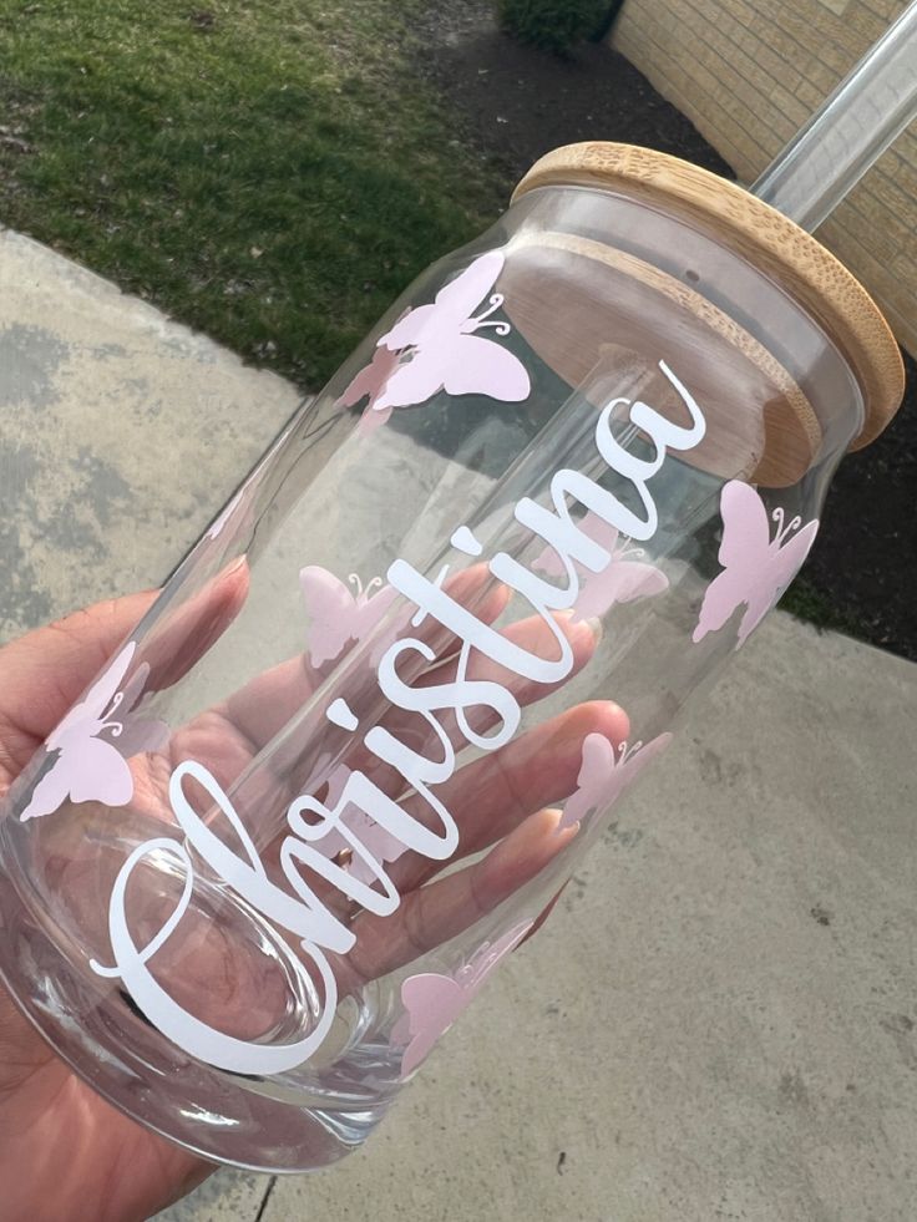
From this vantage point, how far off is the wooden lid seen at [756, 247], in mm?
~294 mm.
